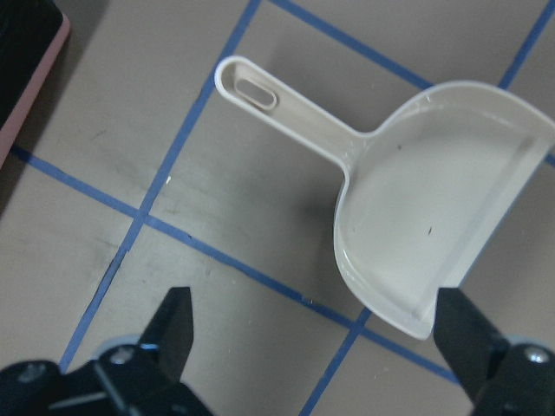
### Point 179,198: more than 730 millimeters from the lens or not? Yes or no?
no

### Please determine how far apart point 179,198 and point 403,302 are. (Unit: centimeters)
approx. 23.8 centimeters

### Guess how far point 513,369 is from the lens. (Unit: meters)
approx. 0.097 meters

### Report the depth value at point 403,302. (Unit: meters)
approx. 0.390 meters

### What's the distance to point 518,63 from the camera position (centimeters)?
approx. 38.5 centimeters

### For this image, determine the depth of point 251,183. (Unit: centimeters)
approx. 38.4 centimeters

